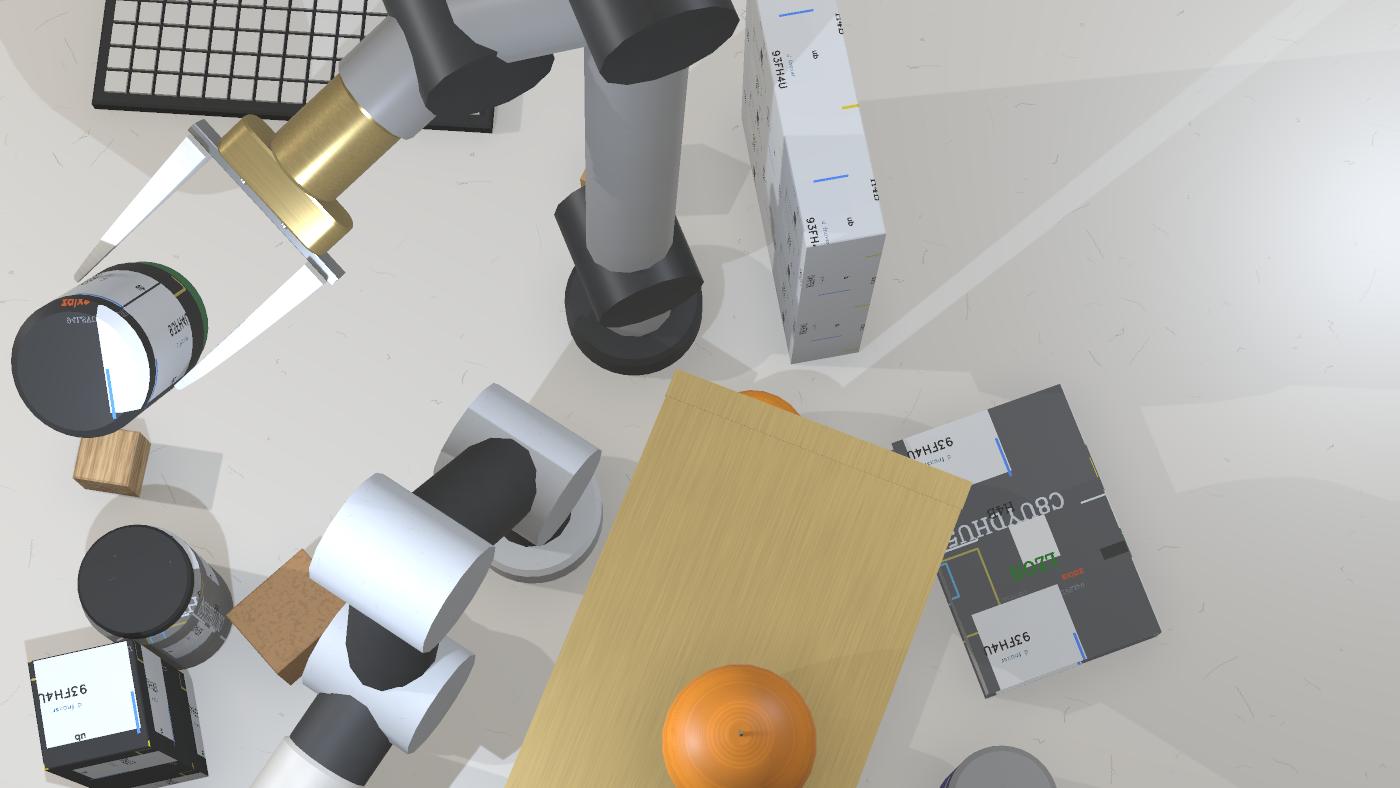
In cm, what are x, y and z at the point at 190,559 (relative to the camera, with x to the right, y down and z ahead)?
(-34.0, 11.1, 165.1)

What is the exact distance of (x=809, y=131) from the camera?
1562mm

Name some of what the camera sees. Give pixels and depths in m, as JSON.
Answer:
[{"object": "cube", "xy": [113, 463], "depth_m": 1.757}]

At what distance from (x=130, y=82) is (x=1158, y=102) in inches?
30.50

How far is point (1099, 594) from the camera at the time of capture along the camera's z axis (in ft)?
5.734

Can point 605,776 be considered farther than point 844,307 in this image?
No

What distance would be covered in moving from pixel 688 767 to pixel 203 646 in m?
0.555

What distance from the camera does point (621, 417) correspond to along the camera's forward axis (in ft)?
5.928

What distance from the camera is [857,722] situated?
53.21 inches

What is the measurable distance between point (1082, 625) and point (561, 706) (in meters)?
0.520

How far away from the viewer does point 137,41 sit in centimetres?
186.2

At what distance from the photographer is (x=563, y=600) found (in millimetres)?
1773

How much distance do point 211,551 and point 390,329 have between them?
0.207 meters

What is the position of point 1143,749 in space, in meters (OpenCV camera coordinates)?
(0.313, 0.251, 1.747)

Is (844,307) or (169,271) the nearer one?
(169,271)

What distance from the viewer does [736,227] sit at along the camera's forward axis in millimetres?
1843

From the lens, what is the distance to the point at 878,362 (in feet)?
5.961

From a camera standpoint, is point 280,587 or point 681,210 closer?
point 280,587
